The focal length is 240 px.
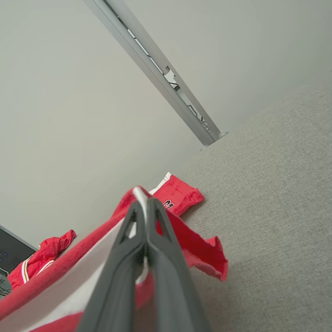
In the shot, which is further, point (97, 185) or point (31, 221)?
point (31, 221)

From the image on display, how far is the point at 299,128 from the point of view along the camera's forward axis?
0.34m

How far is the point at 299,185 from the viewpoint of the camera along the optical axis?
261mm

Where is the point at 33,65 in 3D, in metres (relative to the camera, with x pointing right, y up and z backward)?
(-0.392, 0.300, -0.690)

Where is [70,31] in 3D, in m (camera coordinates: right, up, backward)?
(-0.260, 0.366, -0.648)

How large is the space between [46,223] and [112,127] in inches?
22.68

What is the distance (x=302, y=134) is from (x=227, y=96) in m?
0.43

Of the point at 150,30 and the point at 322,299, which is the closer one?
the point at 322,299

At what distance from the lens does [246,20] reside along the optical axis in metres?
0.63

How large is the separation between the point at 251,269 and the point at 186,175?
0.24 metres

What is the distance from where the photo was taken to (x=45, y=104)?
74.7 centimetres

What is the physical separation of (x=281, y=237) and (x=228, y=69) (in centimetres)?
57.2

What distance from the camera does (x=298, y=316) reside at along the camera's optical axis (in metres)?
0.17

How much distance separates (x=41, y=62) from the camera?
68.7cm

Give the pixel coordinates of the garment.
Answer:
[186,243]

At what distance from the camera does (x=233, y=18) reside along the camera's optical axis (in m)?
0.63

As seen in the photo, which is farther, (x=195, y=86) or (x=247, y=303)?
(x=195, y=86)

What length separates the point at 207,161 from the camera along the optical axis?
1.438ft
